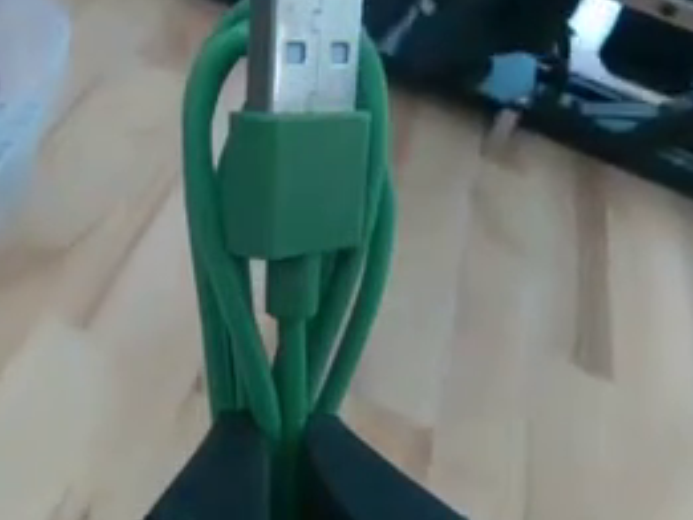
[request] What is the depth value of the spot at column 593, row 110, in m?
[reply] About 0.617 m
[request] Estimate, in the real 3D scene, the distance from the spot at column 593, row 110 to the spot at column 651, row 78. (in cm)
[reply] About 28.2 cm
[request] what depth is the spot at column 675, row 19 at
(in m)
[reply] About 0.326 m
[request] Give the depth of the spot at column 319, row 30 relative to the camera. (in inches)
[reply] About 3.9 in
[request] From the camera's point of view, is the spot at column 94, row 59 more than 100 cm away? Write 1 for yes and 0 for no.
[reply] 0
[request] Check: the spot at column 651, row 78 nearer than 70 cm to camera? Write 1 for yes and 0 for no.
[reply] 1
